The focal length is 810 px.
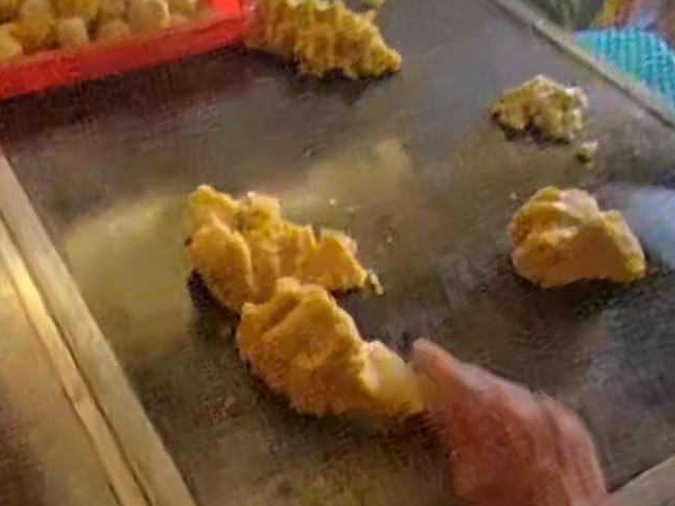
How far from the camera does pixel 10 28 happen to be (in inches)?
27.35

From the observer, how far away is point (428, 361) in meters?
0.513

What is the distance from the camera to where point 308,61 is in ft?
2.530

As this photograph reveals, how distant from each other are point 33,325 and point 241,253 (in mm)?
150

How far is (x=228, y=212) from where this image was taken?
0.578 m

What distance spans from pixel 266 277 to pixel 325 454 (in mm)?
132

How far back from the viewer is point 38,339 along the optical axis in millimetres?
533

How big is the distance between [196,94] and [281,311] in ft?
1.116

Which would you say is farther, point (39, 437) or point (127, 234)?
point (127, 234)

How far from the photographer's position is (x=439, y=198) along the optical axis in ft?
2.657

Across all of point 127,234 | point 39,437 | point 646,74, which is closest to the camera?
point 39,437

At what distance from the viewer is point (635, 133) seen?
0.833 metres

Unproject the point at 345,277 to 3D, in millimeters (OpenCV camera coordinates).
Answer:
(6, 18, 598)

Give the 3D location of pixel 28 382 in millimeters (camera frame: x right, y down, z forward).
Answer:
(-201, 84, 514)

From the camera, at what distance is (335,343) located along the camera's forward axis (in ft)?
1.669

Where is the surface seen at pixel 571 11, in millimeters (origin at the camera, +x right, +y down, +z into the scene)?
(572, -595, 2049)

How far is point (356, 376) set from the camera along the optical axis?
1.663 feet

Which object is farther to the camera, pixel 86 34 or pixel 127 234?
pixel 127 234

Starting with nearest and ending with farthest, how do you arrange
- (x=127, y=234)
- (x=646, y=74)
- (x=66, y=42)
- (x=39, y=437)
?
(x=39, y=437) < (x=66, y=42) < (x=127, y=234) < (x=646, y=74)

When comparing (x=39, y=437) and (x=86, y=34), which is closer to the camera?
(x=39, y=437)

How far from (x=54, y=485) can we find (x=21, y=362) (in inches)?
3.64

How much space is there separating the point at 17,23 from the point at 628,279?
0.556m

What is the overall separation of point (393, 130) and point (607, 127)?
223 millimetres
